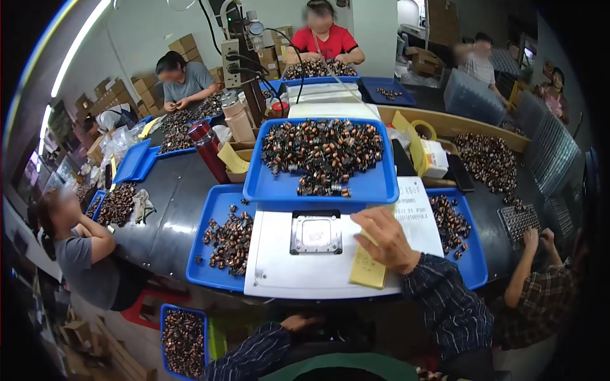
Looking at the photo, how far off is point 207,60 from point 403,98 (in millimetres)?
3813

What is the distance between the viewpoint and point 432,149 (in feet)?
1.672

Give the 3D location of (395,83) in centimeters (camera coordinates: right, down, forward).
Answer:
(57.7, -69.9, 95.1)

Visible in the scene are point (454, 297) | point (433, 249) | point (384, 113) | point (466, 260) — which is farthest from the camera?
point (384, 113)

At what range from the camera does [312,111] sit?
57.7cm

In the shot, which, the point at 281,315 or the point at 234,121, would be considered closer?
the point at 281,315

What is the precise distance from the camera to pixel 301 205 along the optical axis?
0.399 meters

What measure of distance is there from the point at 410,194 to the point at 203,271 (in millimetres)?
570

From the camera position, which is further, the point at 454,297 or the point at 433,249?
the point at 433,249

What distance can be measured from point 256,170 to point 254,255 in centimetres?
20.4

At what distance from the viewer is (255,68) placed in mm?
542

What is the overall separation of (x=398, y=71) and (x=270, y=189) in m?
2.121

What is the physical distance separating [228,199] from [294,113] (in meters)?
0.351

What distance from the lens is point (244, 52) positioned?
18.22 inches

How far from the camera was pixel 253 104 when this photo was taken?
634 mm

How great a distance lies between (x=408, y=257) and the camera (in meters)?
0.264

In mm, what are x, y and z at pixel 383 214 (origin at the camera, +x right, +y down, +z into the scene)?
(128, 29, 287)

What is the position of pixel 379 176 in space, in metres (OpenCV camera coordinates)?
(0.176, -0.043, 0.413)

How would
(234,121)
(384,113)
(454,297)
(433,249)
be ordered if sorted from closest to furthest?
(454,297) < (433,249) < (234,121) < (384,113)

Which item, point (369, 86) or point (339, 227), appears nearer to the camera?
point (339, 227)

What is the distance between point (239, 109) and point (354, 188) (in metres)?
0.433

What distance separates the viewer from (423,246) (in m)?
0.310

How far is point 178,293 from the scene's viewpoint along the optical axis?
1.017 meters
